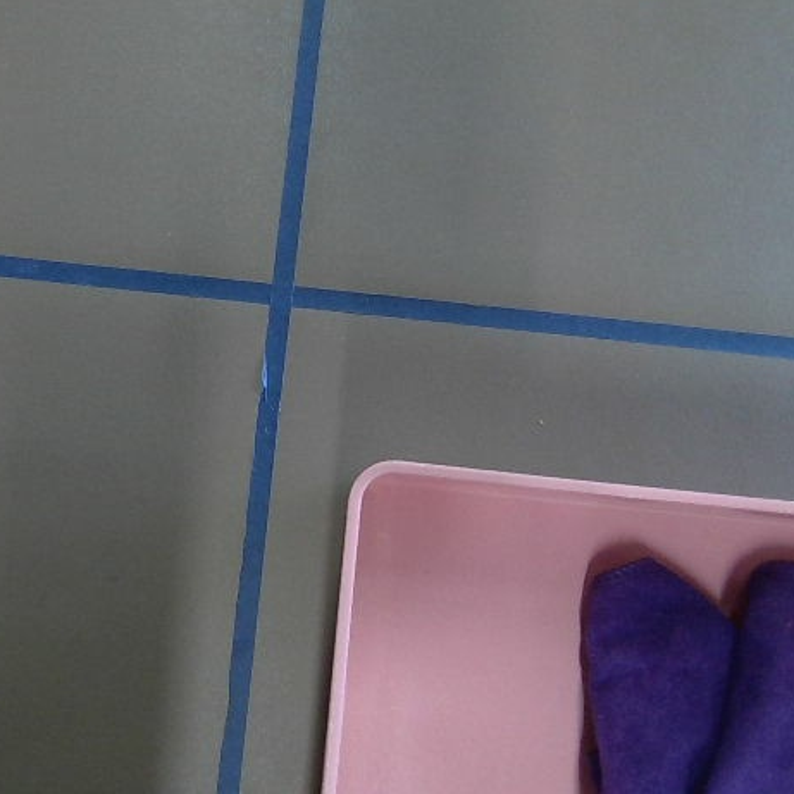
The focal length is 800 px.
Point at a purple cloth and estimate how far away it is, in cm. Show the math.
Location: (657, 638)
Opposite edges: (588, 676), (727, 676)
Span in pixels = 727 − 588 = 139 px
Physical span ≈ 5.6 cm
Depth = focal length × physical span / span in pixels = 800 × 5.6 / 139 = 32.2 cm
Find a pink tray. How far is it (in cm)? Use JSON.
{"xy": [455, 689], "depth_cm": 36.2}
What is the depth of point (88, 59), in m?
0.39
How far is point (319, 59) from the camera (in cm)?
38.7
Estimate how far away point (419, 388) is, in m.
0.38
